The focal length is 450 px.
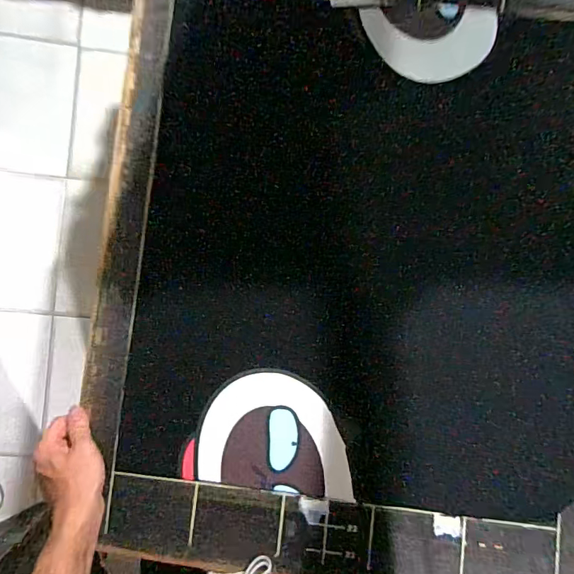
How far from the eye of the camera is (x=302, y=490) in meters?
0.487

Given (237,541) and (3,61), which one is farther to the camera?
(3,61)

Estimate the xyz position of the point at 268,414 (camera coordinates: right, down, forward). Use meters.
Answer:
(-0.024, 0.150, 0.501)

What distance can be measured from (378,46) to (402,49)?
0.029 meters

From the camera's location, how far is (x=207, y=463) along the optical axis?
49.1 cm

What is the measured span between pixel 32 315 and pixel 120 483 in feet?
3.104

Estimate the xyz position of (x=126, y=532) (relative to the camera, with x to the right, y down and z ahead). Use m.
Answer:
(-0.185, 0.283, 0.472)

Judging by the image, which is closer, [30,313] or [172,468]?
[172,468]

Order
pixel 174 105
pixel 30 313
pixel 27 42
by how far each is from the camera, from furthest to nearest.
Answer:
pixel 27 42, pixel 30 313, pixel 174 105

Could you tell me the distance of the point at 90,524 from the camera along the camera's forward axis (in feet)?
1.391

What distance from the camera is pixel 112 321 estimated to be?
516mm

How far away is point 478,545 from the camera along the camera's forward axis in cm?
47.9

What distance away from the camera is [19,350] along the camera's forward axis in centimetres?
123.4

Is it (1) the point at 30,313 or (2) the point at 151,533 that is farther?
(1) the point at 30,313

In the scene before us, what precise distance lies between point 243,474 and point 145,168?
0.383 m

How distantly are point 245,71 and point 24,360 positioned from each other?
1.081 m

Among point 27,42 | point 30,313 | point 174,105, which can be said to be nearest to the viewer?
point 174,105

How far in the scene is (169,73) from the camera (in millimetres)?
563

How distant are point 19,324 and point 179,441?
38.51 inches

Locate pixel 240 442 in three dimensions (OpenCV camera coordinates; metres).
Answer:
(-0.056, 0.182, 0.495)

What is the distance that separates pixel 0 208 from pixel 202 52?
1029 millimetres

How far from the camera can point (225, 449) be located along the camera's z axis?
493mm

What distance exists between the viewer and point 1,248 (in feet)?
4.211
